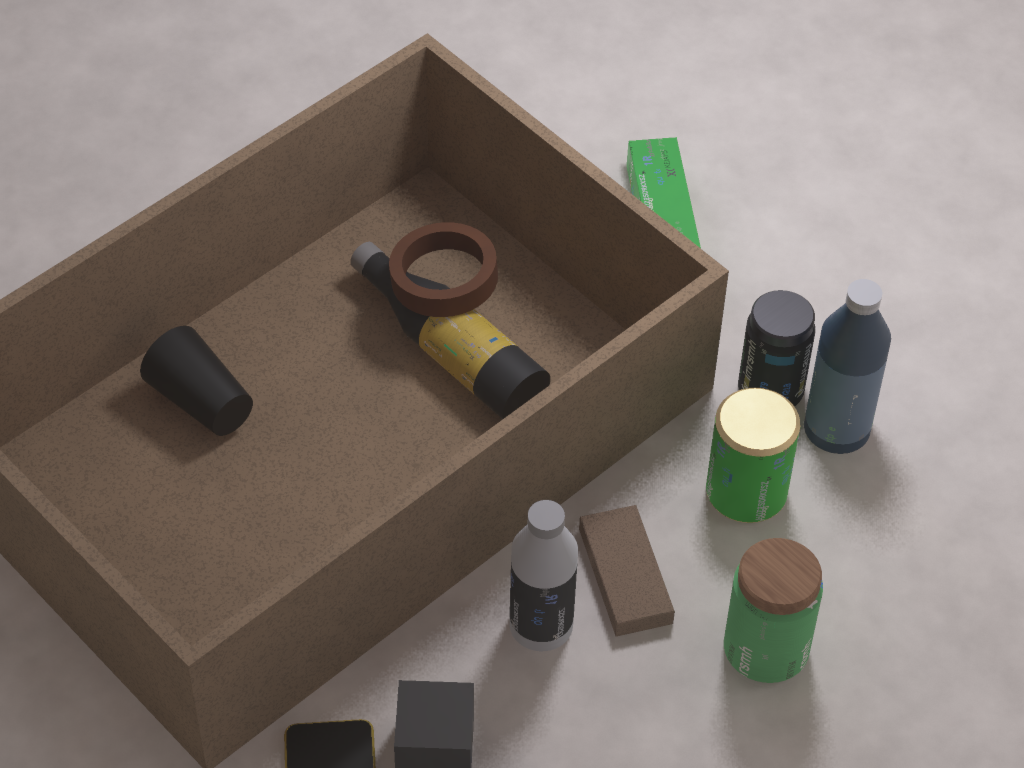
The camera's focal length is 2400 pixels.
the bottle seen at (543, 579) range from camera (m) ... 1.97
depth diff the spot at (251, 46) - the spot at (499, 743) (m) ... 0.50
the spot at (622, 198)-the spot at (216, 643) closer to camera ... spot at (216, 643)
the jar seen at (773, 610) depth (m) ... 1.96
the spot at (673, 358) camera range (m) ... 2.14
